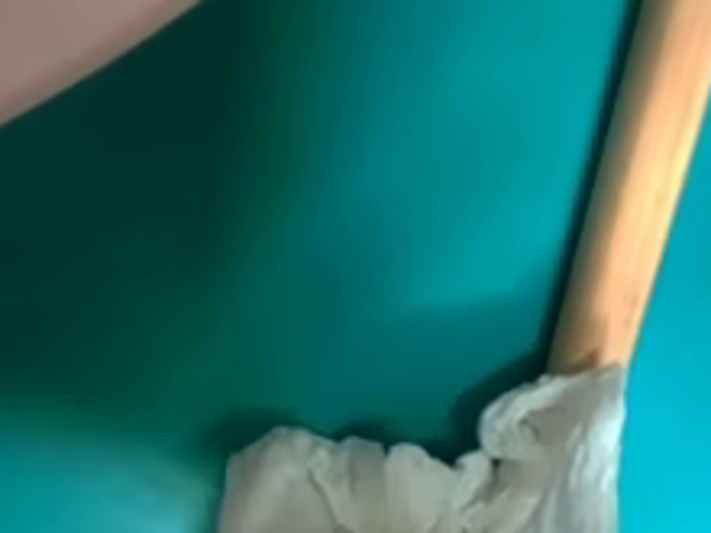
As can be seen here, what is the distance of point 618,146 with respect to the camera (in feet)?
0.303

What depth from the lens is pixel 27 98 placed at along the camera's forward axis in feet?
0.237

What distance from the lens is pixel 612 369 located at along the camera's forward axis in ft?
0.328

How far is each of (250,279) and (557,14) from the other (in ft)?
0.117

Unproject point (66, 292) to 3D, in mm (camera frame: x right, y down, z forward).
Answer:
(-26, 2, 96)

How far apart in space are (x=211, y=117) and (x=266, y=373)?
25 millimetres

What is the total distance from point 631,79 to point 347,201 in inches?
1.06

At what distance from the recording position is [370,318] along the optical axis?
0.101 m

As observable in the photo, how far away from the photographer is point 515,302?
0.332 feet

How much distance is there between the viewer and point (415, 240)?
9.8cm

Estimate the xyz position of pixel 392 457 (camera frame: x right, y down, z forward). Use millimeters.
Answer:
(4, 19, 103)

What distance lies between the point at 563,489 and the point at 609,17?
4.4 cm

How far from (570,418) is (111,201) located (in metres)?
0.047

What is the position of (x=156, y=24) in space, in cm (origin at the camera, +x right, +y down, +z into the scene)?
(-1.3, -1.6, 7.2)

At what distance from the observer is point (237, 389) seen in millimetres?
102

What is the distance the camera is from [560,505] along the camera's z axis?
0.327ft

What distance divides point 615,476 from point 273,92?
50 mm

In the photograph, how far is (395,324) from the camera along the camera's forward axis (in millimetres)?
101
